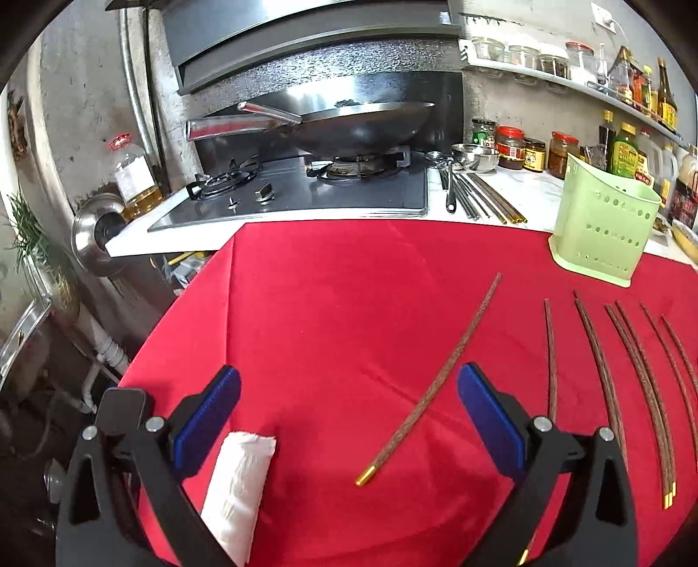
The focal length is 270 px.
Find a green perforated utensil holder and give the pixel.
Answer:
(603, 230)

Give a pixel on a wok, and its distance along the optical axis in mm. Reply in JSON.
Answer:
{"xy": [349, 127], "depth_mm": 385}

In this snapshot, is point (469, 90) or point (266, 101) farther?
point (266, 101)

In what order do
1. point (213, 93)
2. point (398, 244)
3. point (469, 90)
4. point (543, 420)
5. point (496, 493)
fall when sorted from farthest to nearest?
point (213, 93), point (469, 90), point (398, 244), point (496, 493), point (543, 420)

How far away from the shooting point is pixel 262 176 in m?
0.668

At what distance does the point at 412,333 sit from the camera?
0.231 m

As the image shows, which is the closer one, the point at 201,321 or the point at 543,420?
the point at 543,420

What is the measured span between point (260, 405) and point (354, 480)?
3.76 inches

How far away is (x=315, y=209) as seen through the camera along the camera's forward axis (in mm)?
442

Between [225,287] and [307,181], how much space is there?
1.159 ft

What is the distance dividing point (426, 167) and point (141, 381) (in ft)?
2.179

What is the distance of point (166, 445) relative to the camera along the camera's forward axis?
58 mm

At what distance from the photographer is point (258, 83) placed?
24.31 inches

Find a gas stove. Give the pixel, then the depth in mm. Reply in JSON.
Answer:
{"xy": [296, 192], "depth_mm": 519}

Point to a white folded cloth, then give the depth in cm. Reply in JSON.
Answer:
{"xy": [237, 484], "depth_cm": 12.3}

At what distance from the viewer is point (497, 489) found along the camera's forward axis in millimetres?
121

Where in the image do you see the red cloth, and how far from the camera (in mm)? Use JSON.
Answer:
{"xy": [349, 305], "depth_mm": 267}

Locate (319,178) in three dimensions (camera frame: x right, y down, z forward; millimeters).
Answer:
(-65, -259, 561)

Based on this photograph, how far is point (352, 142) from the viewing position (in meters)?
0.432

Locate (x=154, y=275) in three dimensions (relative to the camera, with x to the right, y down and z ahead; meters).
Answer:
(-0.743, -0.072, 0.837)

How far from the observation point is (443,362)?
20.4 centimetres
